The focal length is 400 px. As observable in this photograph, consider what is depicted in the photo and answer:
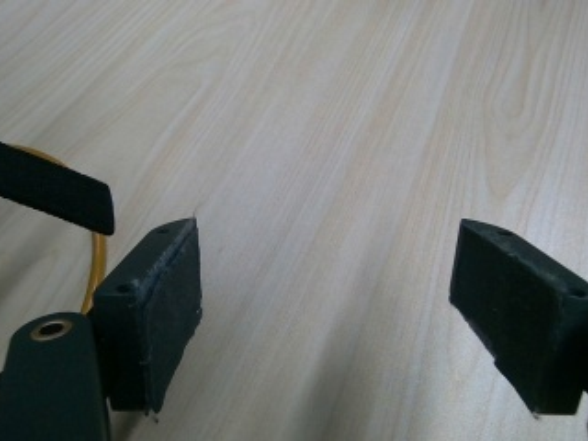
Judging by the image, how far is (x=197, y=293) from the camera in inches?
3.91

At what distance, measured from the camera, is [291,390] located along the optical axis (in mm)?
139

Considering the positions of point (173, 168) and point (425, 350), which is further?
point (173, 168)

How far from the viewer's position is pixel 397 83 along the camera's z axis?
21.4cm

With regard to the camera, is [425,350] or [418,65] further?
[418,65]

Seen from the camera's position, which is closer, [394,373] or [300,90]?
[394,373]

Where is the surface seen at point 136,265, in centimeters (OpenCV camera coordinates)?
(-3.0, 0.9, 7.7)

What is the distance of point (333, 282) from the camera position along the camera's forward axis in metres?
0.159

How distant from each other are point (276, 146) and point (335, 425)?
12.4 cm

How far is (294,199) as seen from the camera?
17.9 centimetres

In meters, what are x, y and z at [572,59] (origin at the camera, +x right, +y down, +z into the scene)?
(0.153, -0.089, 0.219)

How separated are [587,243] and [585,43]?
13.4cm

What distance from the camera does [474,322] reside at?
0.311 ft

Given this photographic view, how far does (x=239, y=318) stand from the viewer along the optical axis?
6.02 inches

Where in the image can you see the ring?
(98, 267)

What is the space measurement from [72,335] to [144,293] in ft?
0.041

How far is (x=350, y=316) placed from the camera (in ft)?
0.498

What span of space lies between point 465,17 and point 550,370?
0.764 feet
